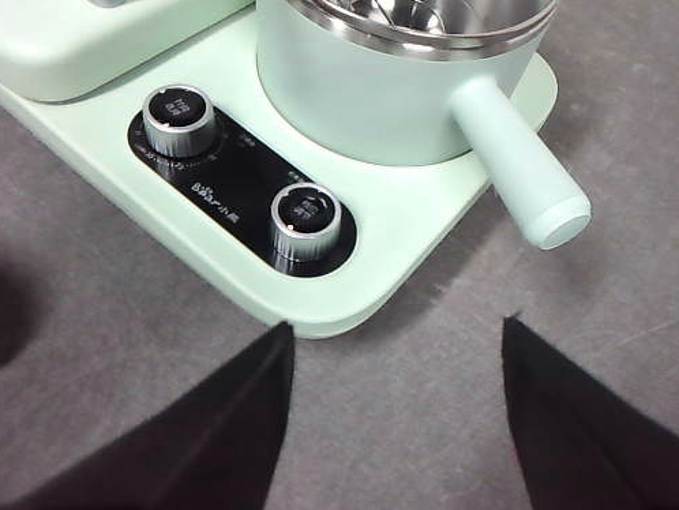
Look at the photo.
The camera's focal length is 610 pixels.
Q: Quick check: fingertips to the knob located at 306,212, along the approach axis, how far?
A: ~6.3 inches
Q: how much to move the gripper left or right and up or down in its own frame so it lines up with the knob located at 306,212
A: left: 1.7 inches and down: 1.6 inches
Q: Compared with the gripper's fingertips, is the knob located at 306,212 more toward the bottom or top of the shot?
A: top
